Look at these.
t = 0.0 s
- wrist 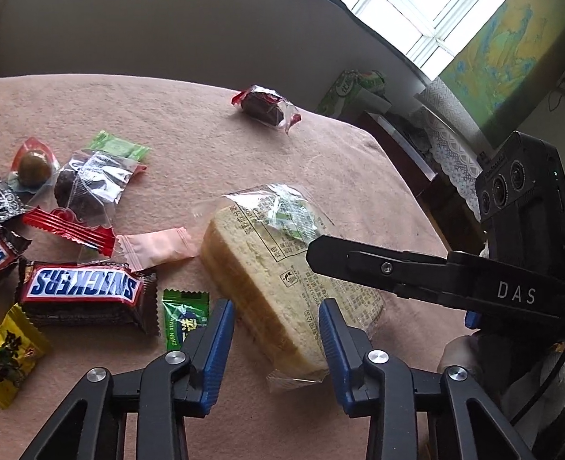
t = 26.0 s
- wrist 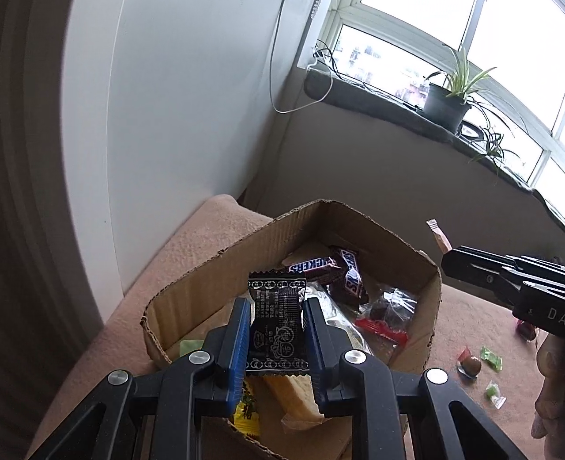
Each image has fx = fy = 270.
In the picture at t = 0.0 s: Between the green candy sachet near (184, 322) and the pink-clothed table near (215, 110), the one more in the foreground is the green candy sachet.
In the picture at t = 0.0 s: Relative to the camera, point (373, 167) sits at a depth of 0.370 metres.
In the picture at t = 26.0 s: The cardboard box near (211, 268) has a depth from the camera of 0.196 metres.
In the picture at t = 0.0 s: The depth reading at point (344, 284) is 0.153 metres.
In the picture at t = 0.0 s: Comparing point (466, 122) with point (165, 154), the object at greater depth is point (466, 122).
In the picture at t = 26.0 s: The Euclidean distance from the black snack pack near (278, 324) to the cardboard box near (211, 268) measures 0.095 metres.
